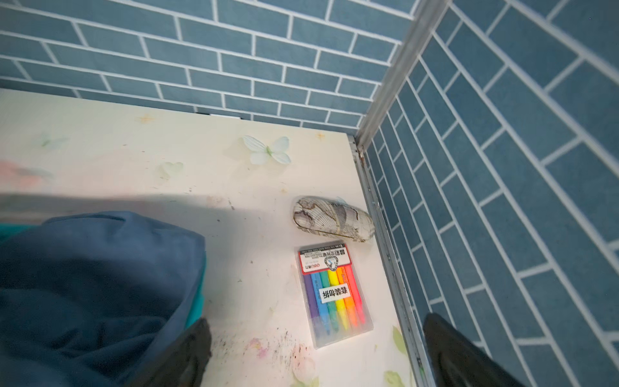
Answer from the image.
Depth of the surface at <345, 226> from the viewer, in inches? Somewhere near 15.7in.
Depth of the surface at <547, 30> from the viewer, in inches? Somewhere near 9.3in.
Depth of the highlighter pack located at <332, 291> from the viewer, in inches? Somewhere near 14.0in.
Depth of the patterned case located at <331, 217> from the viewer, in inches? Somewhere near 15.7in.
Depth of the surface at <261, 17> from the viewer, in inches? Somewhere near 15.0in.
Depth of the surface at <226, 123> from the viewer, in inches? Somewhere near 19.9in.
